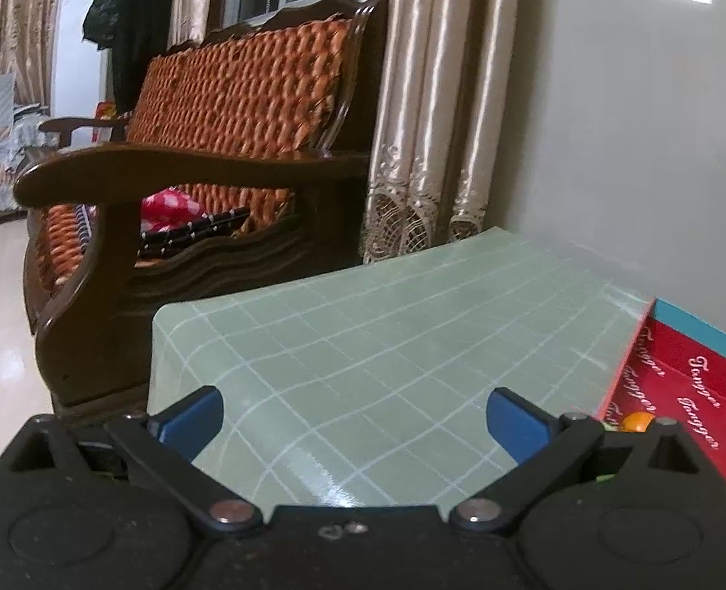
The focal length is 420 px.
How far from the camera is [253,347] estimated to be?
286 mm

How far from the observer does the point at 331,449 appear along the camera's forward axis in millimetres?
212

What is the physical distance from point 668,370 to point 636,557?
1.229ft

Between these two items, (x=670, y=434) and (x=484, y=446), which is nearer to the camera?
(x=670, y=434)

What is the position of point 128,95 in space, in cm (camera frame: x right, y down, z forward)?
(-113.5, -96.8, 163.7)

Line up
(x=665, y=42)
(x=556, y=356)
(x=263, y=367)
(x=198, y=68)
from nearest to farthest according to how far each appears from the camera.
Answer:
(x=263, y=367) → (x=556, y=356) → (x=665, y=42) → (x=198, y=68)

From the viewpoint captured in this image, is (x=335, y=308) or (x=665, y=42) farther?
(x=665, y=42)

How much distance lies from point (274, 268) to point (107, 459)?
660 mm

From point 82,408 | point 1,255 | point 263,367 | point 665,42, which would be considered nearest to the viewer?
point 263,367

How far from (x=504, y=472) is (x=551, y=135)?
56.5 centimetres

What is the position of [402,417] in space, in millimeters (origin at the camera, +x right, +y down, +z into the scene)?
(24, 74, 246)

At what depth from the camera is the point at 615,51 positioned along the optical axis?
1.532 feet

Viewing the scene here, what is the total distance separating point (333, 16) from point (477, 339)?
74.8 cm

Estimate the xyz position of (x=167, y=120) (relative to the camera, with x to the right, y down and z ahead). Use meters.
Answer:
(-0.699, -0.623, 1.290)

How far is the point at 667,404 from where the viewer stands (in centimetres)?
26.9

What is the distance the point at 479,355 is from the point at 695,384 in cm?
23.1

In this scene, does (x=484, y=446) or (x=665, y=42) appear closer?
(x=484, y=446)

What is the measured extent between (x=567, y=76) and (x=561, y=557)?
68.9 cm

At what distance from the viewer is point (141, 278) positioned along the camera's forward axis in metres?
0.57

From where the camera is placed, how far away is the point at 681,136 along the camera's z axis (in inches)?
17.02

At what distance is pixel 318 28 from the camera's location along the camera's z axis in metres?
0.73

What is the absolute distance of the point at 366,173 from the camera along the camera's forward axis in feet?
2.39

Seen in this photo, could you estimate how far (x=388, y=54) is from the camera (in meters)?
0.61
